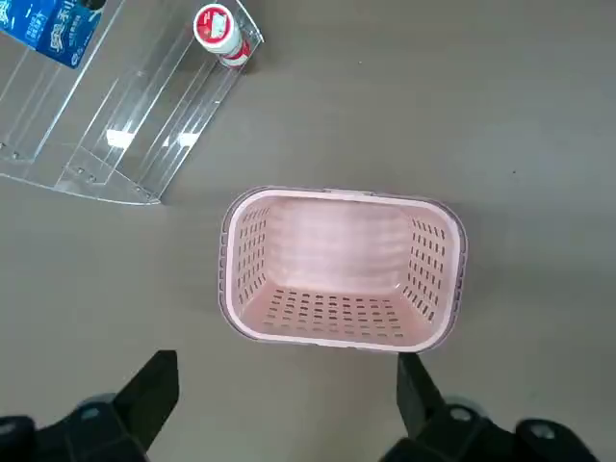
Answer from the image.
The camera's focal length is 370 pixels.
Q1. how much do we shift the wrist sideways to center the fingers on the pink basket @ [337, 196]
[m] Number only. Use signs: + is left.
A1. -0.04

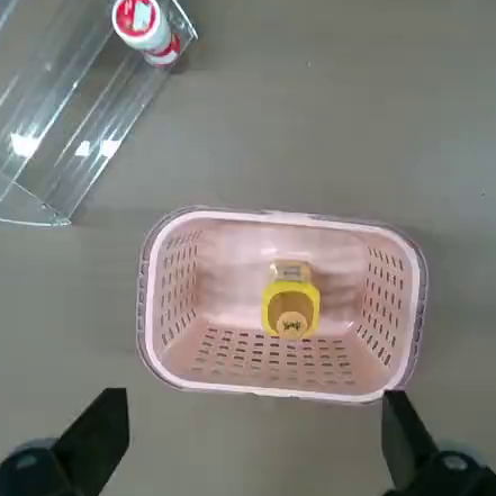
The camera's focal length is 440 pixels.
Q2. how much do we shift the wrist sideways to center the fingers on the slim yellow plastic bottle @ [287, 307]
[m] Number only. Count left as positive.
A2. -0.01

